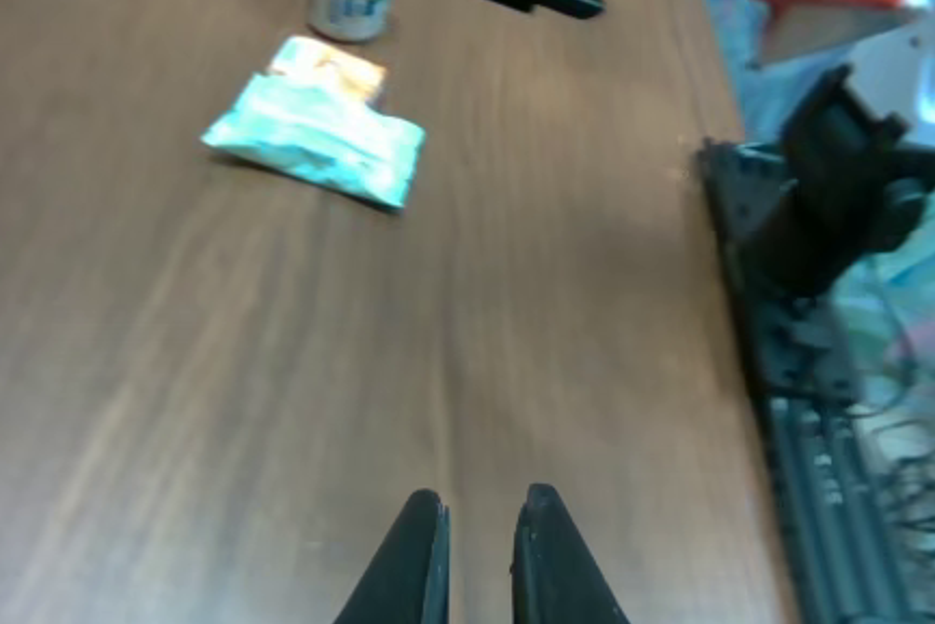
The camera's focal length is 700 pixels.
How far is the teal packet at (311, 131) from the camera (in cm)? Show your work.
Physical size: about 12.6 cm
Edges: (234, 106), (414, 166)
Size in the image = sqrt((414 - 234)^2 + (166 - 106)^2) = 190 px
Distance = focal length * physical size / size in the image = 700 * 12.6 / 190 = 46.4 cm
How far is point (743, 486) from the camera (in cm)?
40.3
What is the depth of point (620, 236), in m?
0.51
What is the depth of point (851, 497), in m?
0.39
